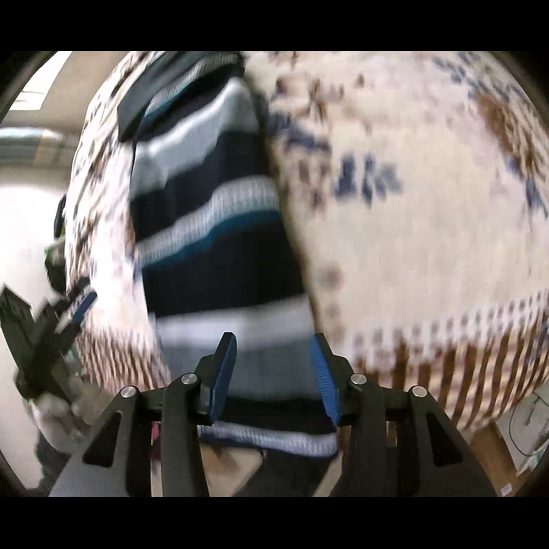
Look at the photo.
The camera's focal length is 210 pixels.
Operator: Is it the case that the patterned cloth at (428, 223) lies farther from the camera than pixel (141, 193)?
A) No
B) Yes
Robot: A) No
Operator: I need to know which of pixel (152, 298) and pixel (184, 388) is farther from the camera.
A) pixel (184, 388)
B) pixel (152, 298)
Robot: B) pixel (152, 298)
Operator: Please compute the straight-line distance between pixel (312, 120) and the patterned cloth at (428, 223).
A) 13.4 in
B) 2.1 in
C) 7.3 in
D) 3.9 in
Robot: C) 7.3 in
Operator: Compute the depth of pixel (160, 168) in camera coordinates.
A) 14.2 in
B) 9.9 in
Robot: B) 9.9 in
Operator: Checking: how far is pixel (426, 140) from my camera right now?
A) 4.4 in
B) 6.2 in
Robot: B) 6.2 in
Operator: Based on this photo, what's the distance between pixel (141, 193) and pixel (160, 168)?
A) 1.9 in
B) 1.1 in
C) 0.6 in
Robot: A) 1.9 in
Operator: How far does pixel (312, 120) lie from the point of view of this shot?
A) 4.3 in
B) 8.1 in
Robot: B) 8.1 in
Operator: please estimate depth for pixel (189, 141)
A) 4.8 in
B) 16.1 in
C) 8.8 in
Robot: C) 8.8 in
